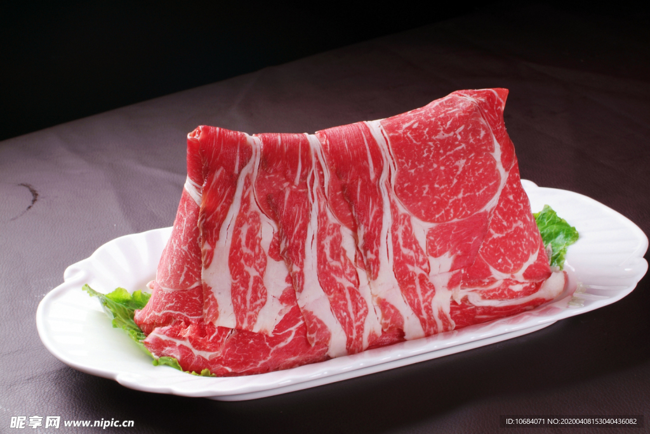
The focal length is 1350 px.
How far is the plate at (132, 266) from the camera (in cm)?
86.8
